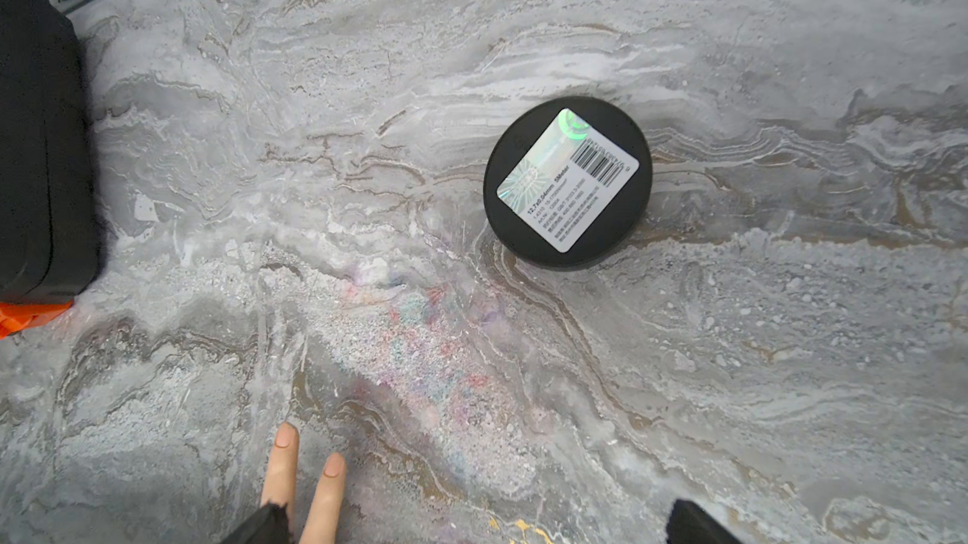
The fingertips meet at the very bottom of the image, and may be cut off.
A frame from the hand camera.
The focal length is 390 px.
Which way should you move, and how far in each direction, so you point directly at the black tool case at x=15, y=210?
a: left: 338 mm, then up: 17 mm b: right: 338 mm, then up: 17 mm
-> a: left: 338 mm, then up: 17 mm
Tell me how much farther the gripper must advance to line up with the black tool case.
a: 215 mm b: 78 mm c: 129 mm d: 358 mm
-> a: 215 mm
